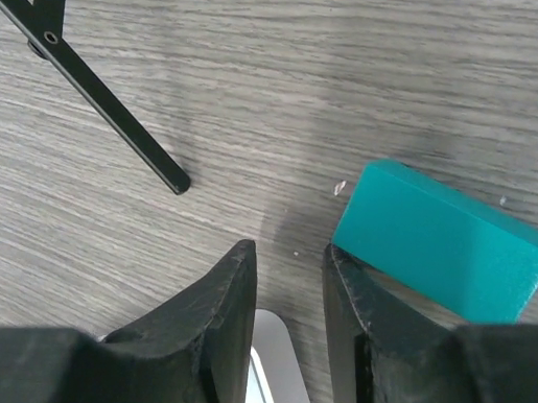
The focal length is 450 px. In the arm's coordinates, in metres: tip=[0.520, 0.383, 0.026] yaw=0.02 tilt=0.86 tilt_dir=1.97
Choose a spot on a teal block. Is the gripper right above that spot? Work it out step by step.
Teal block: at (445, 240)
Where the gripper would land: (294, 250)
Error right in the picture ≈ 0.051 m
Error up in the picture ≈ 0.012 m
Picture right, in the arm's axes = (cos(yaw), sin(yaw)) = (cos(0.02), sin(0.02)) = (1.000, 0.020)
Picture up, in the arm's axes = (-sin(yaw), cos(yaw)) = (-0.020, 1.000)
Move = error right × picture right + error up × picture up = 0.051 × (1.000, 0.020) + 0.012 × (-0.020, 1.000) = (0.051, 0.013) m
Target = tip + move = (0.520, 0.383) + (0.051, 0.013) = (0.571, 0.396) m
Length of the move = √(0.051² + 0.013²) = 0.053 m
Lined up (within 0.02 m)? 0.053 ≥ 0.02, so no
